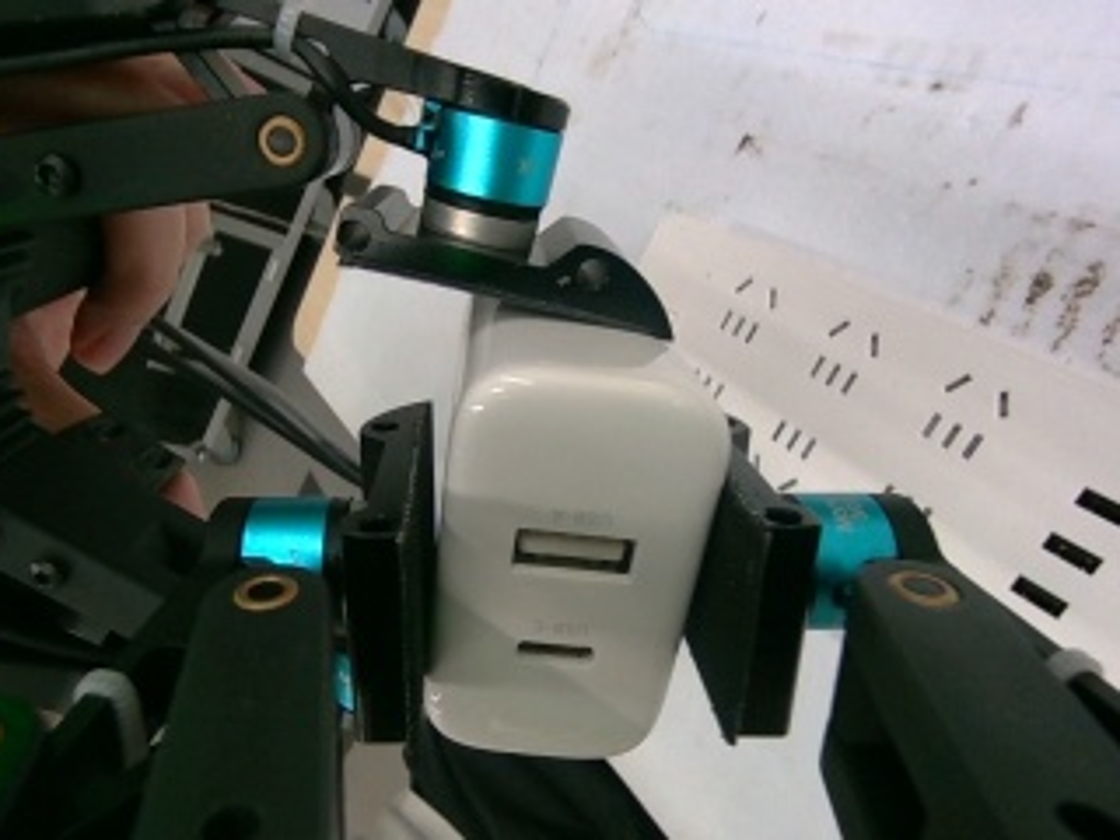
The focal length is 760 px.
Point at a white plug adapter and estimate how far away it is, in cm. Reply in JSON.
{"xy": [589, 439], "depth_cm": 8.2}
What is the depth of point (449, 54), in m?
0.524
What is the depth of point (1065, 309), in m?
0.229
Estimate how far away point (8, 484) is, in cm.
11.2
